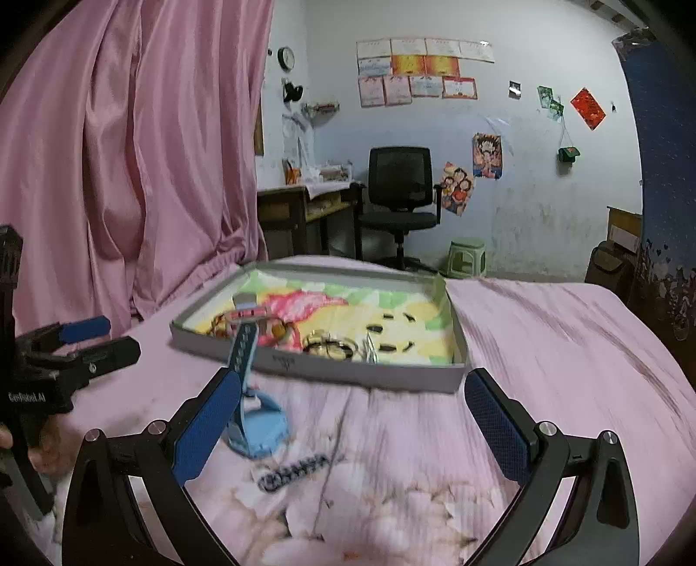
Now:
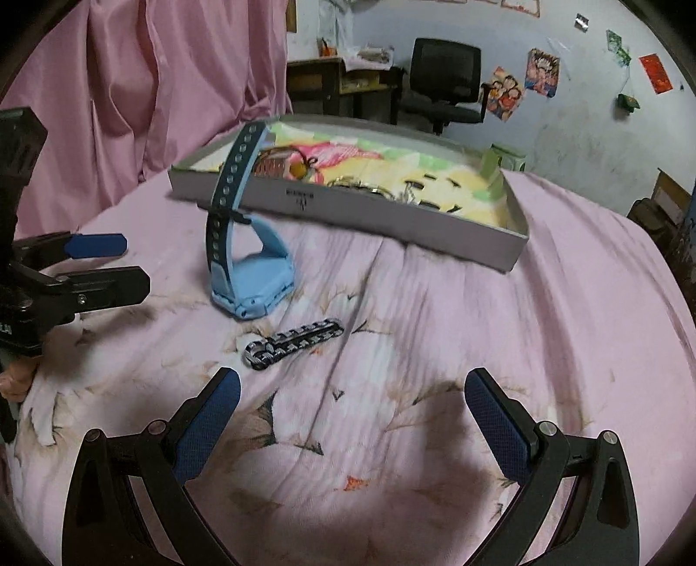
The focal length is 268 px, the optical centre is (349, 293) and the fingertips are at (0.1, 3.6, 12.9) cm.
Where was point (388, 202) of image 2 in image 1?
[352, 362]
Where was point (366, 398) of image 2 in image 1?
[349, 503]
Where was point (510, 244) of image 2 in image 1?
[453, 374]
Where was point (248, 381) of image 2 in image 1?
[264, 500]
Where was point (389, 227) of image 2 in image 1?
[355, 378]
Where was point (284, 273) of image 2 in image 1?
[280, 424]
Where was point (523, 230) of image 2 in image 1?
[465, 358]
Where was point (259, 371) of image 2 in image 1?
[272, 492]
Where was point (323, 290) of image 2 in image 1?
[310, 434]
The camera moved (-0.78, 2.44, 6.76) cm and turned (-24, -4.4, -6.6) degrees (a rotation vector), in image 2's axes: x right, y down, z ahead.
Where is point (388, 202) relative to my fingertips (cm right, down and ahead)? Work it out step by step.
Match in image 1: (352, 362)
Lens distortion: too large to triangulate
Depth by eye ≈ 17.8 cm
Right of the camera ≈ 2.7 cm
Down from the camera ≈ -6.4 cm
From the fingertips = (right, down, depth) − fingertips = (2.7, -6.4, 17.8) − (0.1, 3.6, 12.9) = (2.6, -10.0, 4.9) cm
Would closing now pinch that exact spot? no
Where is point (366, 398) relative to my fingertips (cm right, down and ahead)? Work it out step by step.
Match in image 1: (349, 503)
Lens distortion: too large to triangulate
Depth by eye ≈ 11.8 cm
Right of the camera ≈ 0.8 cm
Down from the camera ≈ 4.9 cm
From the fingertips = (right, down, depth) − fingertips = (0.8, 4.9, 11.8) − (0.1, 3.6, 12.9) = (0.7, 1.3, -1.1) cm
Would closing now pinch that exact spot? yes
